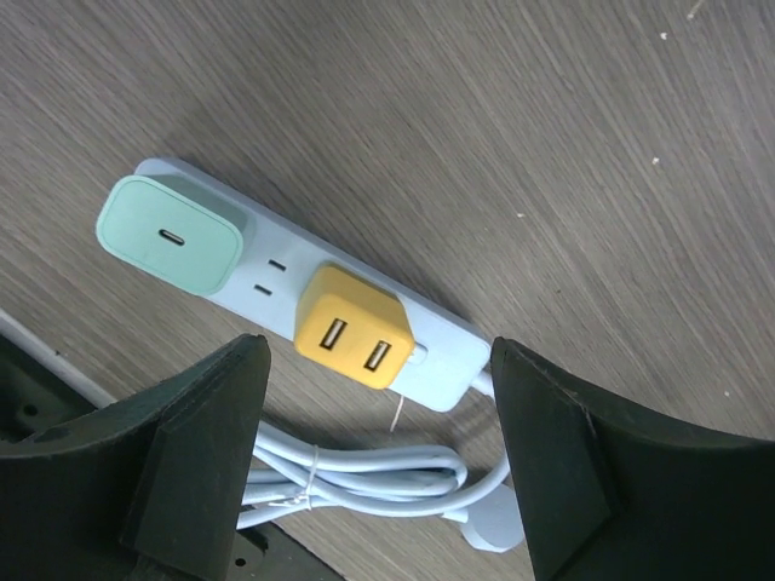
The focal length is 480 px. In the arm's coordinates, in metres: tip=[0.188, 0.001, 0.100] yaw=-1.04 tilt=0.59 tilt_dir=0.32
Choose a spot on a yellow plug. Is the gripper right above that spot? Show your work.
Yellow plug: at (354, 329)
Spot straight below the gripper: (371, 331)
Gap right in the picture ≈ -0.006 m
Gap up in the picture ≈ 0.001 m
Picture right, in the arm's axes = (cos(yaw), sin(yaw)) = (cos(-1.04), sin(-1.04)) = (0.506, -0.862)
Picture up, in the arm's axes = (-sin(yaw), cos(yaw)) = (0.862, 0.506)
Move = gap right × picture right + gap up × picture up = -0.006 × (0.506, -0.862) + 0.001 × (0.862, 0.506) = (-0.002, 0.006) m
New position = tip + move = (0.188, 0.001) + (-0.002, 0.006) = (0.186, 0.007) m
Length of the move = √((-0.002)² + 0.006²) = 0.006 m
Lined up (within 0.02 m)? 0.006 < 0.02, so yes
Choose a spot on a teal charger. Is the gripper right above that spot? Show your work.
Teal charger: at (182, 235)
Spot straight below the gripper: (371, 331)
Gap right in the picture ≈ -0.060 m
Gap up in the picture ≈ 0.035 m
Picture right, in the arm's axes = (cos(yaw), sin(yaw)) = (cos(-1.04), sin(-1.04)) = (0.506, -0.862)
Picture up, in the arm's axes = (-sin(yaw), cos(yaw)) = (0.862, 0.506)
Move = gap right × picture right + gap up × picture up = -0.060 × (0.506, -0.862) + 0.035 × (0.862, 0.506) = (0.000, 0.069) m
New position = tip + move = (0.188, 0.001) + (0.000, 0.069) = (0.188, 0.070) m
Length of the move = √(0.000² + 0.069²) = 0.069 m
Lined up (within 0.02 m)? 0.069 ≥ 0.02, so no
